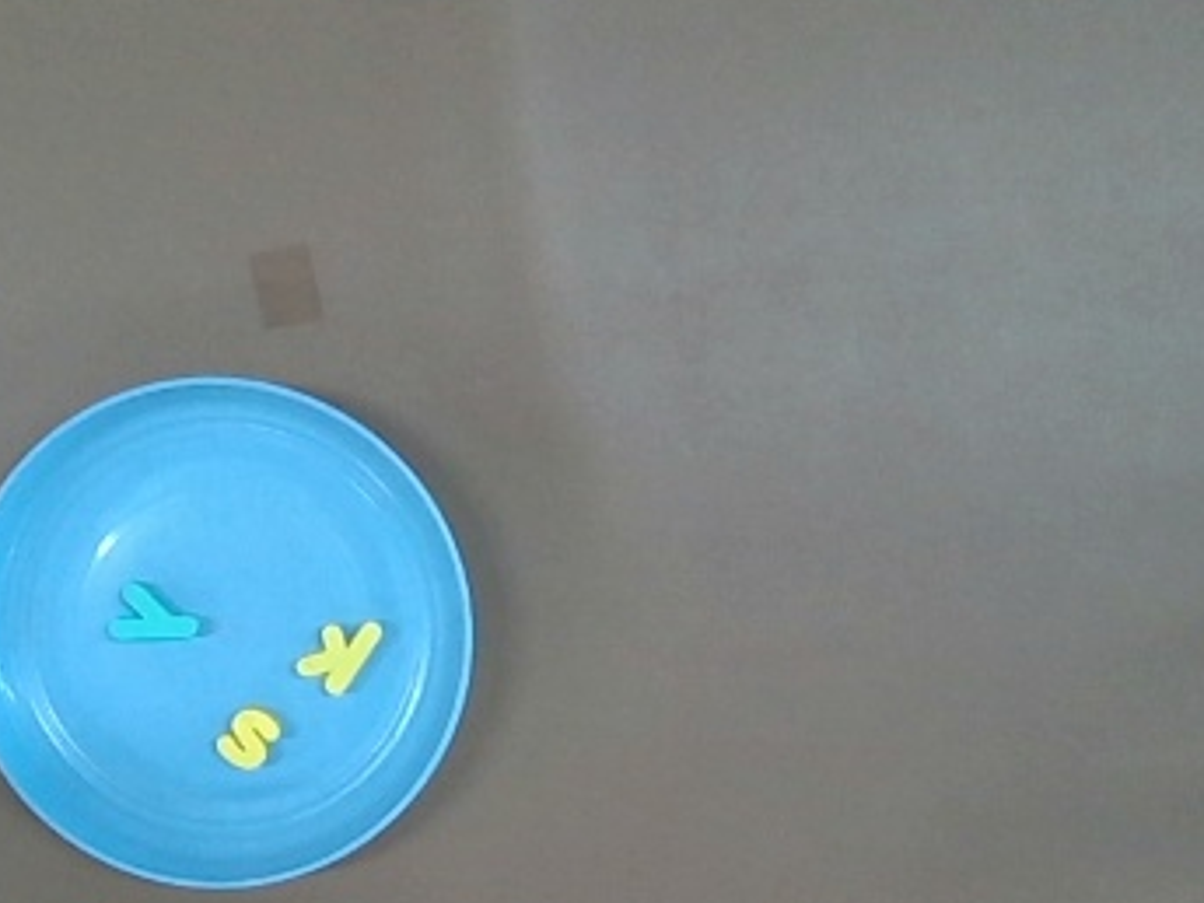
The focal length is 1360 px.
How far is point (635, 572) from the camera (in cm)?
54.5
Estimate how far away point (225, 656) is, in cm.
54.1
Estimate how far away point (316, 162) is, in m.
0.526
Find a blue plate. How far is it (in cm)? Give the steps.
Pixel: (162, 565)
Opposite edges: (215, 379), (215, 887)
Apparent span = 887 − 379 = 508 px
Real span ≈ 19.8 cm
Distance from the camera = focal length × real span / apparent span = 1360 × 19.8 / 508 = 53.0 cm
